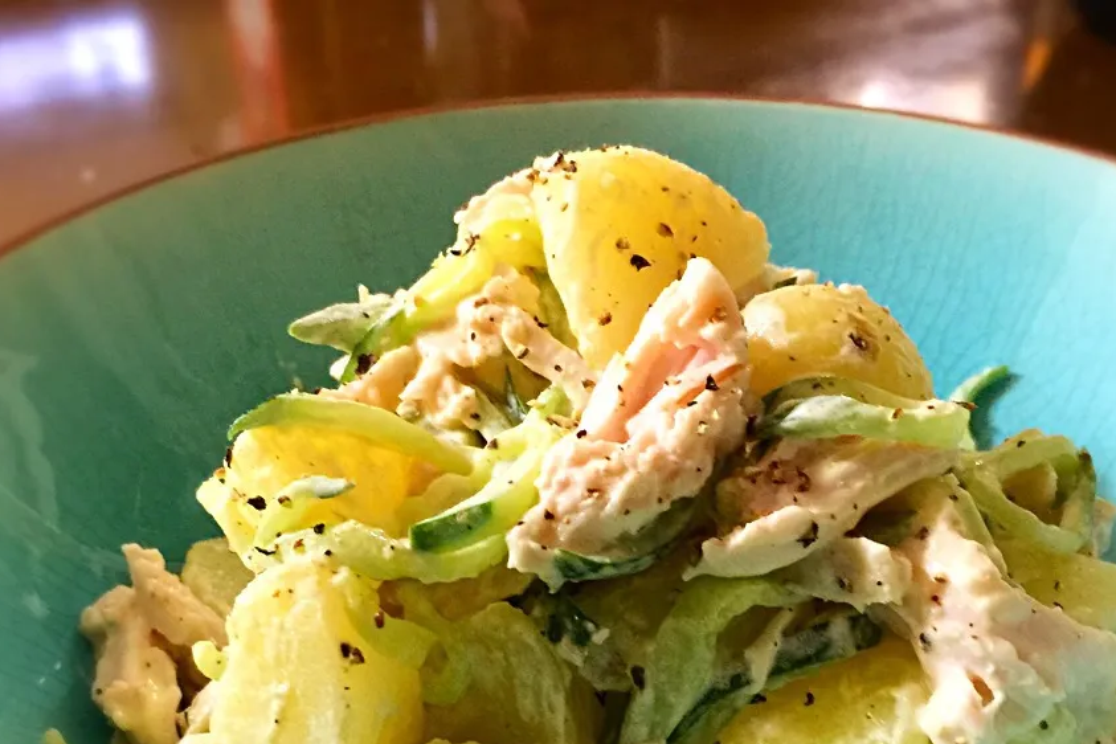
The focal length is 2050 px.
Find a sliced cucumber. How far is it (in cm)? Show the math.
Position in the image: (870, 421)
Edge pixels: (764, 418), (968, 424)
Span in the image = √((968 - 764)² + (424 - 418)²) = 204 px
Real span ≈ 2.6 cm
Distance = focal length · real span / span in the image = 2050 · 2.6 / 204 = 26.1 cm
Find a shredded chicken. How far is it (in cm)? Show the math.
Position in the image: (645, 425)
Edge pixels: (539, 573), (732, 293)
Span in the image = √((732 - 539)² + (573 - 293)²) = 340 px
Real span ≈ 4.4 cm
Distance = focal length · real span / span in the image = 2050 · 4.4 / 340 = 26.5 cm
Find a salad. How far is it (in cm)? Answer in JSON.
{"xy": [626, 638], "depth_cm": 27.1}
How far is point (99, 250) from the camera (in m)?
0.338
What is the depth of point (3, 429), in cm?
30.4
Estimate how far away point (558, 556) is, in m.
0.260
